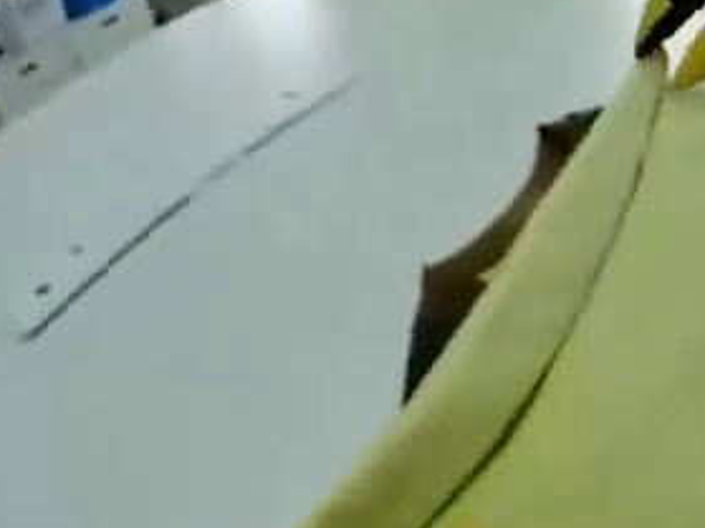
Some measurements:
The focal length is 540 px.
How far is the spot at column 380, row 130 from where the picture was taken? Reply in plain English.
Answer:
Close to 325mm.
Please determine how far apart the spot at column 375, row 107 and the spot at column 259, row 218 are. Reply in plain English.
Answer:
It comes to 129mm.
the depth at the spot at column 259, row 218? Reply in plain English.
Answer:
Depth: 280mm.
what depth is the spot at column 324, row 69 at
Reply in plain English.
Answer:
Roughly 440mm.
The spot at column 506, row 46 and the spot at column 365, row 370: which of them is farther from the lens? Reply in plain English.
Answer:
The spot at column 506, row 46 is the more distant one.
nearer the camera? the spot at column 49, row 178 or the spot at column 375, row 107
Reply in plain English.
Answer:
The spot at column 375, row 107, it seems.
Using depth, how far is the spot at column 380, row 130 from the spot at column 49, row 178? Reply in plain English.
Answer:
It's about 313mm.
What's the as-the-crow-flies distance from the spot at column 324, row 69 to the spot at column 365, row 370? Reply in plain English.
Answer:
~328mm
